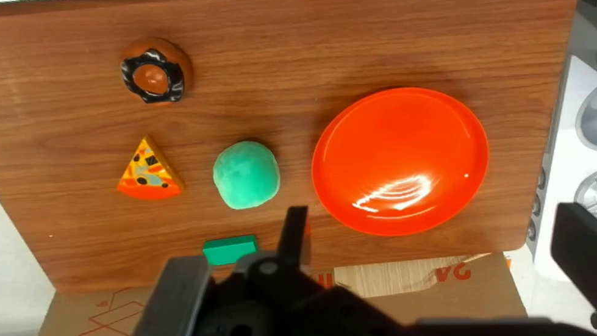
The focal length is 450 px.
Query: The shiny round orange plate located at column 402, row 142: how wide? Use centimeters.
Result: 18.4 cm
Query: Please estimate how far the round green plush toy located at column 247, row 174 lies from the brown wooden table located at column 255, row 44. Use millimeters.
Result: 117 mm
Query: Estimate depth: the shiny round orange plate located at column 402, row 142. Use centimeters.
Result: 46.3 cm
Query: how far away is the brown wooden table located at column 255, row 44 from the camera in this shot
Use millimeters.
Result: 396 mm
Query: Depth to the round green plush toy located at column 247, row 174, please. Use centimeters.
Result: 41.0 cm
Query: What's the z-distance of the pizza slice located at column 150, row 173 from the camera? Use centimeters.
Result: 44.7 cm
